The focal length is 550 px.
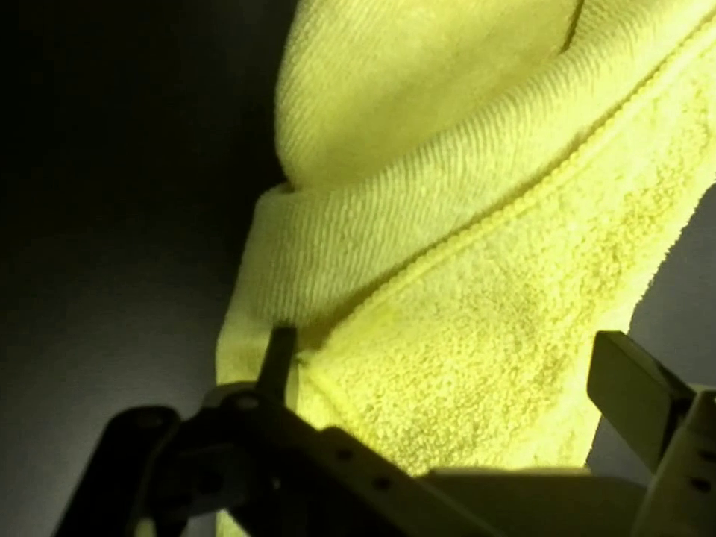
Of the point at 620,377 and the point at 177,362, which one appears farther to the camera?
the point at 177,362

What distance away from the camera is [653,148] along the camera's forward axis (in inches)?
6.59

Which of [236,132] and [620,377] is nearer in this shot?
[620,377]

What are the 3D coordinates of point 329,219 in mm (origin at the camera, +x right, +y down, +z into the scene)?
(-7, -13, 140)

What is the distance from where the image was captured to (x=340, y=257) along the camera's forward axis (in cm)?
14.5

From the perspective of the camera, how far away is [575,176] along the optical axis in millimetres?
158

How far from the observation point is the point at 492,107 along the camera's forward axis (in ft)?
0.468

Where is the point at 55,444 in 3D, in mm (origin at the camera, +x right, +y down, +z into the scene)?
(-105, 61, 186)

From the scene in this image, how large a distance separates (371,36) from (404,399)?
0.365 ft

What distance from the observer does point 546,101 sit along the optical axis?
5.62 inches

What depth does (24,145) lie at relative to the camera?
160 mm

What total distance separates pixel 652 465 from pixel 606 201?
0.258 ft

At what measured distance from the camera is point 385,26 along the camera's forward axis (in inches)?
6.03

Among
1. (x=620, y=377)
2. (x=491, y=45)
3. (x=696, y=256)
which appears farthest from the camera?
(x=696, y=256)

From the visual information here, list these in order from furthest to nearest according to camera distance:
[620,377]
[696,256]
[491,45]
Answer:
[696,256] > [491,45] > [620,377]

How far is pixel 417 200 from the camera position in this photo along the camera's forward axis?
141 millimetres

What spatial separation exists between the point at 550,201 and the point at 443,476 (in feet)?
0.309

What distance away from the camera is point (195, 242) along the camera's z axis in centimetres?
17.6

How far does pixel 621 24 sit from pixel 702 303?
118 mm

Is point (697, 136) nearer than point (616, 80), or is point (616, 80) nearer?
point (616, 80)

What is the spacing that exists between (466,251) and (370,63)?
0.197 feet

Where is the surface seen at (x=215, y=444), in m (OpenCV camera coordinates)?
(-0.029, 0.036, 0.110)
